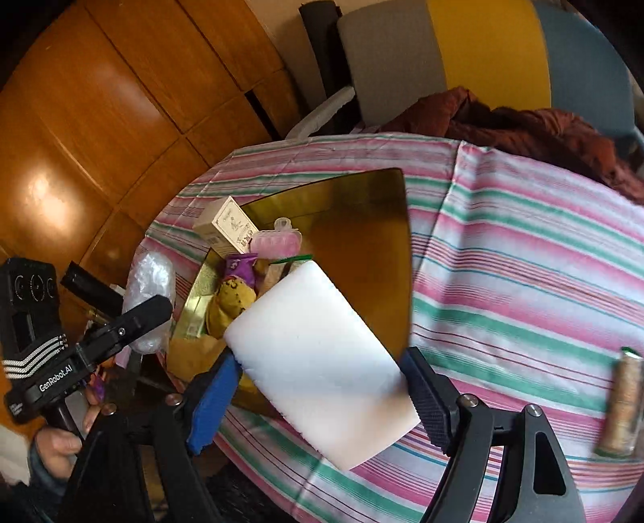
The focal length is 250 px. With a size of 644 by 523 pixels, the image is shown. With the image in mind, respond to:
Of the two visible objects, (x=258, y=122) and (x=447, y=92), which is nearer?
(x=447, y=92)

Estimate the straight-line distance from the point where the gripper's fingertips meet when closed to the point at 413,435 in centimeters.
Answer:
12.1

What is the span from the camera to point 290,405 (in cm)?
9.9

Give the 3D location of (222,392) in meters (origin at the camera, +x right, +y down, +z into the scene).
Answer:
(-0.039, 0.044, 0.087)

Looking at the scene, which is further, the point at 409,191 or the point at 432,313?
the point at 409,191

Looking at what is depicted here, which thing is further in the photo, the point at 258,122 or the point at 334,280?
the point at 258,122

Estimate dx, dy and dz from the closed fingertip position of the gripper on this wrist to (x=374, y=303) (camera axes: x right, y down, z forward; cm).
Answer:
(5.4, -1.5, 11.8)

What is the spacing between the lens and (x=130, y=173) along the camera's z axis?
638 mm

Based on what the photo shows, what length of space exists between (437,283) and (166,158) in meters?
1.00

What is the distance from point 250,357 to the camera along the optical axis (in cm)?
10.0

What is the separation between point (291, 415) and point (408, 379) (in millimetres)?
55

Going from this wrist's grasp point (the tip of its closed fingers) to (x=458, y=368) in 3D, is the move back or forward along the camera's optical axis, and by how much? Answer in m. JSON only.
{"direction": "forward", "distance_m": 0.047}

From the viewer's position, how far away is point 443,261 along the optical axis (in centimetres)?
24.0

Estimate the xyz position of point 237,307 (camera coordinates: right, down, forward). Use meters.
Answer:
(-0.091, 0.029, 0.262)

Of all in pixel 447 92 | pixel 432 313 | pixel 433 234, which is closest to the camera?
pixel 432 313

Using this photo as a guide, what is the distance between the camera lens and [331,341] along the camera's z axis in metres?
0.10

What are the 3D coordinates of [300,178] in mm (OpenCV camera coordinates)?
(-37, -196, 439)

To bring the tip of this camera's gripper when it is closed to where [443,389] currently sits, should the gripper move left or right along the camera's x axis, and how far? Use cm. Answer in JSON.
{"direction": "right", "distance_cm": 4.3}

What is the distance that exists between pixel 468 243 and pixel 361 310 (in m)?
0.14

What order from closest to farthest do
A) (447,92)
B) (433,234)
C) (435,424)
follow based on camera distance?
(435,424) < (433,234) < (447,92)

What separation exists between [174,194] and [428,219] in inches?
36.78

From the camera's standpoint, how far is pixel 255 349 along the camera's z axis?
10.0cm

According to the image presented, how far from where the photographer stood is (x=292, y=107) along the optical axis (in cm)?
111.8

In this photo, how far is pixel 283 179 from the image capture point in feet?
1.54

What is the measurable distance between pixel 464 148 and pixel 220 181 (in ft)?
2.03

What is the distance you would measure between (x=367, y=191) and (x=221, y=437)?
354 millimetres

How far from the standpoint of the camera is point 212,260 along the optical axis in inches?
13.51
